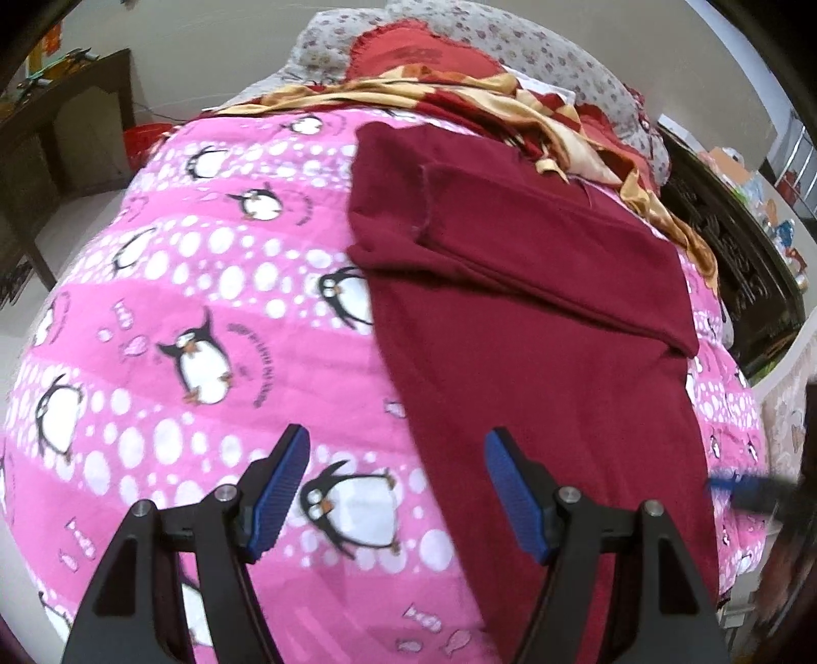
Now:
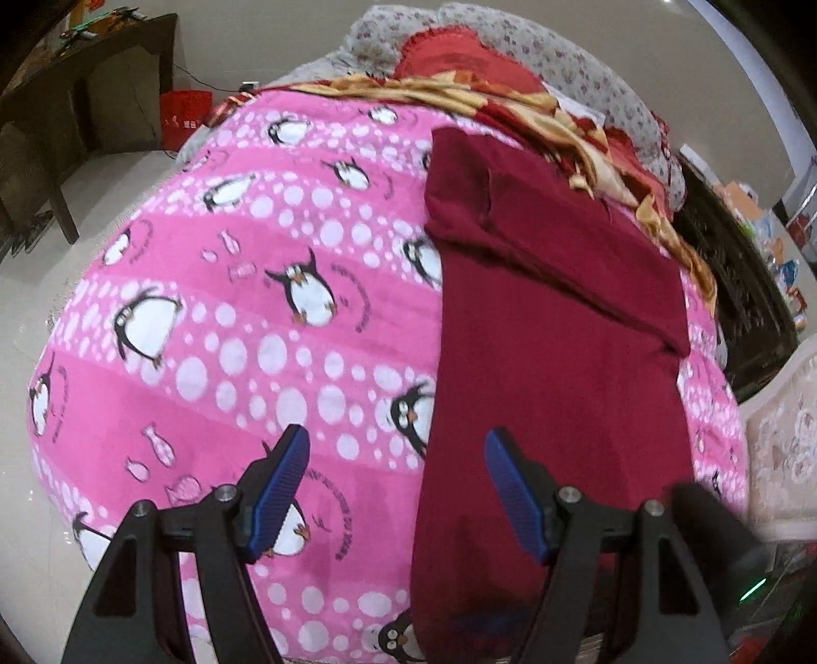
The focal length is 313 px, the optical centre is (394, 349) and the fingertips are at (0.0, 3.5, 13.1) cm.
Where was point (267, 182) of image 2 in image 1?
[166, 233]
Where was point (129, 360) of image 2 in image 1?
[46, 455]
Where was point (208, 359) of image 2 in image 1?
[108, 452]
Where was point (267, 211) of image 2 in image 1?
[162, 270]
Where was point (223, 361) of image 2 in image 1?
[122, 454]
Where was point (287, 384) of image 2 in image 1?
[184, 475]
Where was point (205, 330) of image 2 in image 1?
[103, 421]
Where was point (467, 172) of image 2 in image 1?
[396, 174]
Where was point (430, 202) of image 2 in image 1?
[353, 219]
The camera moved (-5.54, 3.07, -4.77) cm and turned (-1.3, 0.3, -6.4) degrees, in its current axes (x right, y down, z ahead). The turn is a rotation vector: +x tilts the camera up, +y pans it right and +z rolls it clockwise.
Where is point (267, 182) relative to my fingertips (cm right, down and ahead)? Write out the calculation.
Same point in image 1: (166, 233)
Lens distortion: too large to triangulate
Depth by eye: about 22.4 cm
Right of the camera: about -10.8 cm
Down from the camera: about -14.2 cm
From the fingertips = (right, down, depth) - fingertips = (-10.8, -14.2, 22.4) - (0.0, 3.5, 13.1) = (-10.8, -17.7, 9.3) cm
Between the fingers? no
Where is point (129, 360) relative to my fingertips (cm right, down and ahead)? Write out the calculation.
Same point in image 1: (46, 455)
Lens distortion: too large to triangulate
Depth by eye: about 13.2 cm
Right of the camera: about -15.3 cm
Down from the camera: about 0.6 cm
From the fingertips = (right, down, depth) - fingertips = (-15.3, 0.6, 13.2) - (0.0, 3.5, 13.1) = (-15.3, -2.9, 0.1) cm
Between the fingers? no
